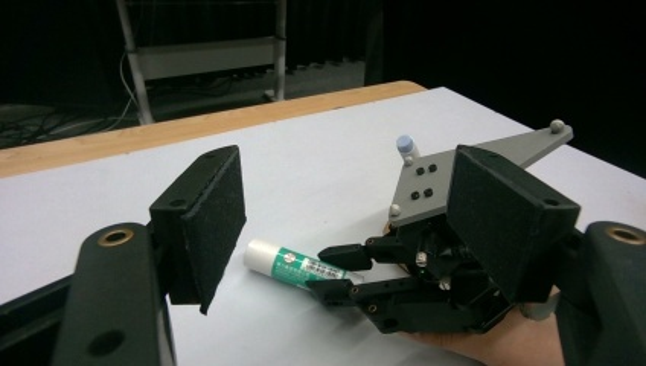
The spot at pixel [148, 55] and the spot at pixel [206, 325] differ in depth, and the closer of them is the spot at pixel [206, 325].
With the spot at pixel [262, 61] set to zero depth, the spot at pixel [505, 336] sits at -66 inches.
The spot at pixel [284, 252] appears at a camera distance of 11 inches.
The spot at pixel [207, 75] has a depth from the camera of 84 inches.
